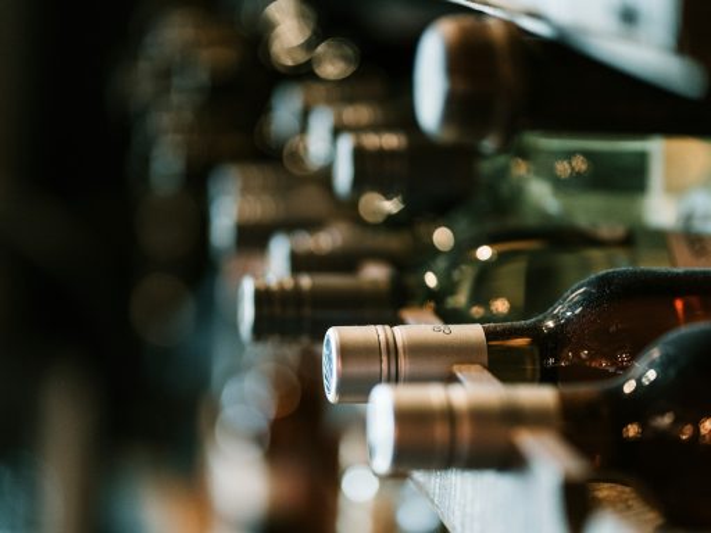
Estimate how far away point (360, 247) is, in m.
0.852
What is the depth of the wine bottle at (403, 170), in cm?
88.3
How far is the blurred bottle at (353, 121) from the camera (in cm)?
104.6
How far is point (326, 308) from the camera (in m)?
0.725
